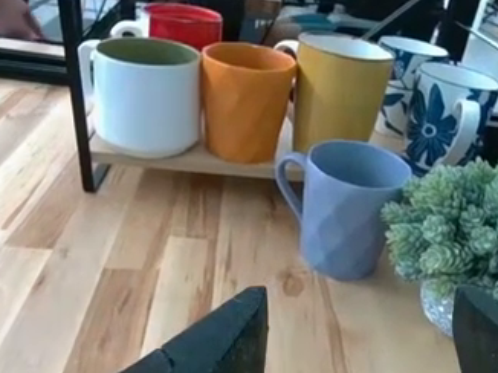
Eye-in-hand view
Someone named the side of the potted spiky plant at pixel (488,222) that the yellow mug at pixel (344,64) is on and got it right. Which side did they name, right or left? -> left
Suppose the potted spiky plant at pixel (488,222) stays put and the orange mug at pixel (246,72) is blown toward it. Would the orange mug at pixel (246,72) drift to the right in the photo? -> yes
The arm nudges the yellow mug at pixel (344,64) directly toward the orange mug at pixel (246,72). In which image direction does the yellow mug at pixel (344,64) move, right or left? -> left
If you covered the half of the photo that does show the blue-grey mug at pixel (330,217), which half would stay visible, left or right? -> left
